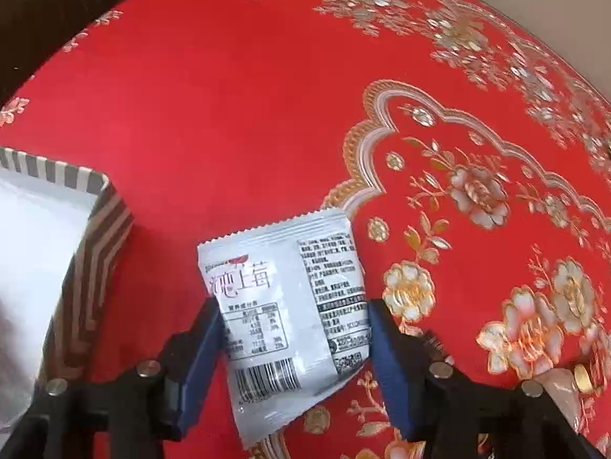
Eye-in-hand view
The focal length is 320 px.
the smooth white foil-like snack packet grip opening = 2 inches.
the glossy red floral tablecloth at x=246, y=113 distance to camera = 7 inches.
